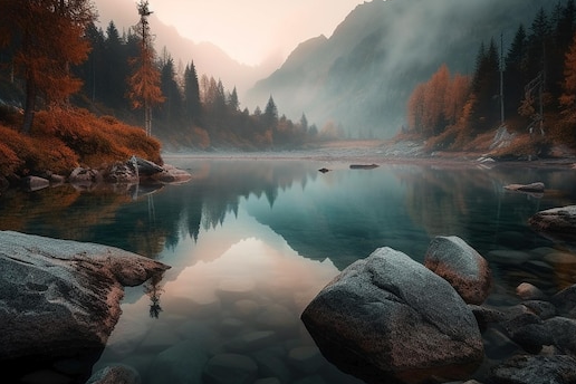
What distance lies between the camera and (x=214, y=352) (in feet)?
16.9

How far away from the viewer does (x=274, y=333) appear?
5.69m

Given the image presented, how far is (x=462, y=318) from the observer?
5170mm

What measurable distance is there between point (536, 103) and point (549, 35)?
12.7m

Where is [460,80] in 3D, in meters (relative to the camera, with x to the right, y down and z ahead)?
(39.07, -25.11, 79.46)

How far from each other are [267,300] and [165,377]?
2.77 m

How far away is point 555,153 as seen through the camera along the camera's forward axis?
4536 cm

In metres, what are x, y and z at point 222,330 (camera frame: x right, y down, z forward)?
(-1.07, 2.29, 5.79)

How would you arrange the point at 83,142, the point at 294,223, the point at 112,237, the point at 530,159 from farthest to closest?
the point at 530,159 > the point at 83,142 > the point at 294,223 > the point at 112,237

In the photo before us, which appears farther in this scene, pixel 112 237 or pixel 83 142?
pixel 83 142

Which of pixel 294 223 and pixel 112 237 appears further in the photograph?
pixel 294 223

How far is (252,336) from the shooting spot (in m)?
5.59

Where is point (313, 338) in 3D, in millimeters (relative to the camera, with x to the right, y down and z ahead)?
(396, 2311, 5503)

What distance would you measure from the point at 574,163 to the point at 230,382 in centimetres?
5059

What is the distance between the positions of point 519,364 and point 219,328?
4326 millimetres

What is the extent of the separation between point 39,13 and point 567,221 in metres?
29.4

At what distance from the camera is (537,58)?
187ft

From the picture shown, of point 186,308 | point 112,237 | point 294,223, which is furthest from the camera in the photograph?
point 294,223

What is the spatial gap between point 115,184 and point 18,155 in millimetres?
5750

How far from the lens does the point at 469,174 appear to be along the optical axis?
36052mm

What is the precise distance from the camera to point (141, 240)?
1134cm

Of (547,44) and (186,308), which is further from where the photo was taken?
(547,44)

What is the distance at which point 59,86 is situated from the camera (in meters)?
23.6
